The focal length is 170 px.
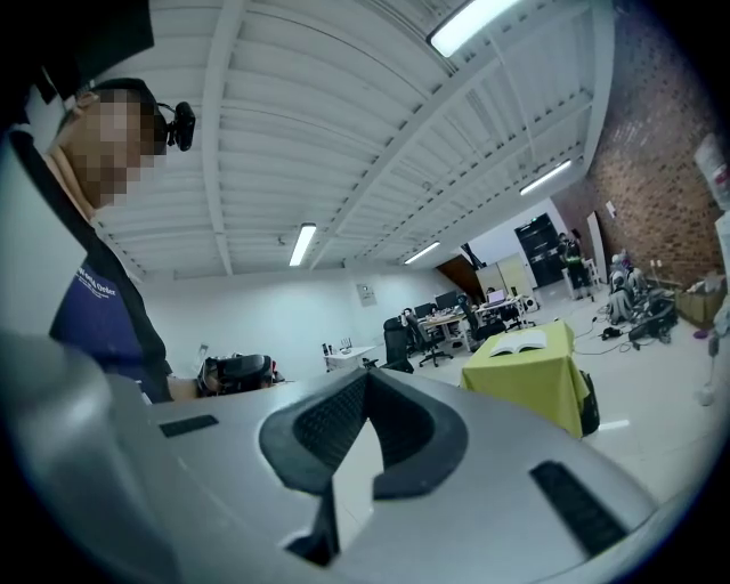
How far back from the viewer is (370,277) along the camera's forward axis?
4.724m

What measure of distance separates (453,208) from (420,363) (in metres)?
3.408

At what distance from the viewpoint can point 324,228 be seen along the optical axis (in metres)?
2.959

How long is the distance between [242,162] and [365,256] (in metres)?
3.657

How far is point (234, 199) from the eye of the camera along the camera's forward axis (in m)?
1.681

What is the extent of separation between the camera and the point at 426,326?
3.863m

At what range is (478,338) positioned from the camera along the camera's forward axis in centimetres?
253.2

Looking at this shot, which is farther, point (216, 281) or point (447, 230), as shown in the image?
point (447, 230)

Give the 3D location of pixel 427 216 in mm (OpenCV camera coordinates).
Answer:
(1178, -1367, 3058)

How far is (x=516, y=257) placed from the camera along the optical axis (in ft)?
16.262

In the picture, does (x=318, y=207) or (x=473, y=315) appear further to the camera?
(x=473, y=315)

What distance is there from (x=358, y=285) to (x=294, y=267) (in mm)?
1643

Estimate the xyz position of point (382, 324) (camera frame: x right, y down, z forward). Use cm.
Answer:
(44.4, 95.5, 438.7)

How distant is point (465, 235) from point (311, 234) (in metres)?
4.234

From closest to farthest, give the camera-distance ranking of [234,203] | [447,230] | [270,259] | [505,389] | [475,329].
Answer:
[505,389] < [234,203] < [475,329] < [270,259] < [447,230]

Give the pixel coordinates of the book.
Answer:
(524, 343)

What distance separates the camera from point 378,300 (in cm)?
458.8

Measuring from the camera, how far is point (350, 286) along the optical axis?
4373mm
